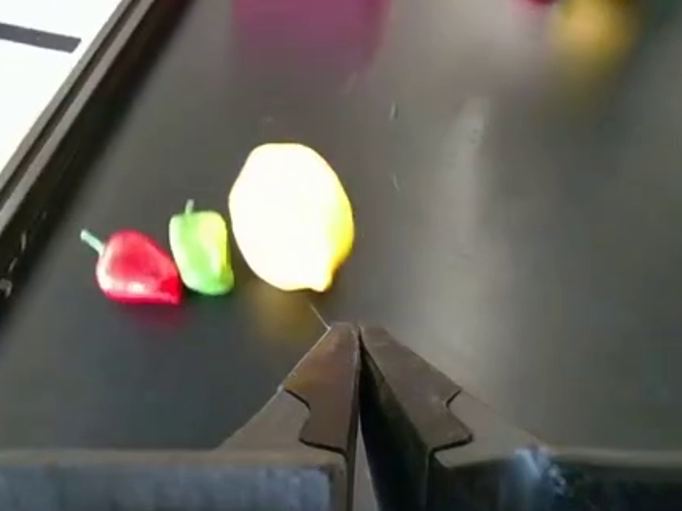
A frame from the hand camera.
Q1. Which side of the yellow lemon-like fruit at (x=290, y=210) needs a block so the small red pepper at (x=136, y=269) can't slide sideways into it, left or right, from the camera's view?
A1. Left

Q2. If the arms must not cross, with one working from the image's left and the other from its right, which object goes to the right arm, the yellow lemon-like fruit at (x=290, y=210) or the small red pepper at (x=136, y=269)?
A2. The yellow lemon-like fruit

